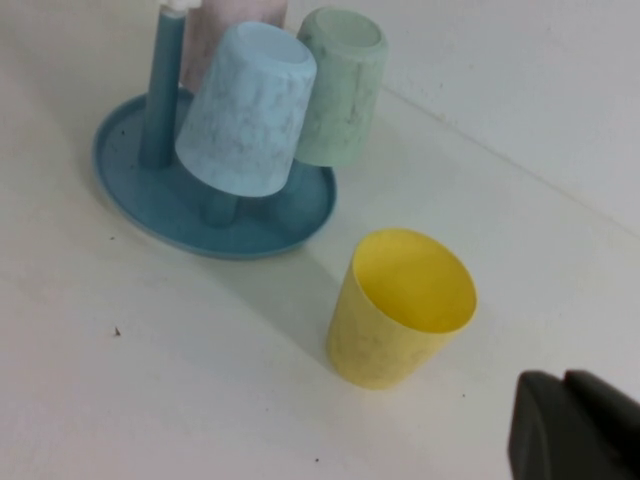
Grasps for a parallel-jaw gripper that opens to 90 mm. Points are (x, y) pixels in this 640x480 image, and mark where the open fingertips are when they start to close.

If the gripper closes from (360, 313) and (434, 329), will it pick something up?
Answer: No

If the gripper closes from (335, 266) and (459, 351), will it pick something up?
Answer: Yes

